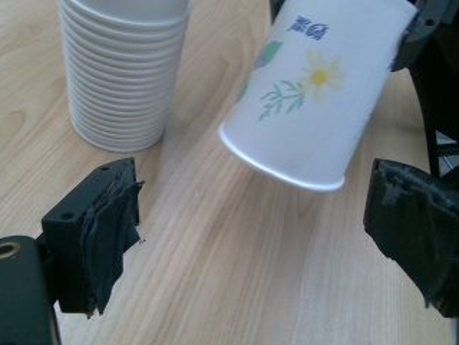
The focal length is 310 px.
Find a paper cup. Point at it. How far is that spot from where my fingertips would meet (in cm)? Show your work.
Where the fingertips would meet: at (248, 190), depth ≈ 11.2 cm
Paper cup: at (291, 130), depth ≈ 13.4 cm
Ahead = object depth - fingertip depth = 13.4 - 11.2 = 2.2 cm
Right of the fingertips ≈ 2.1 cm
Down from the fingertips ≈ -2.5 cm
Straight-line distance = sqrt(ahead^2 + right^2 + down^2) = sqrt(2.2^2 + 2.1^2 + (-2.5)^2) = 3.9 cm
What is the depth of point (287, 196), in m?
0.25
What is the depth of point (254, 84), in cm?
13.9
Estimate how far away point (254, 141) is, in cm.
13.9
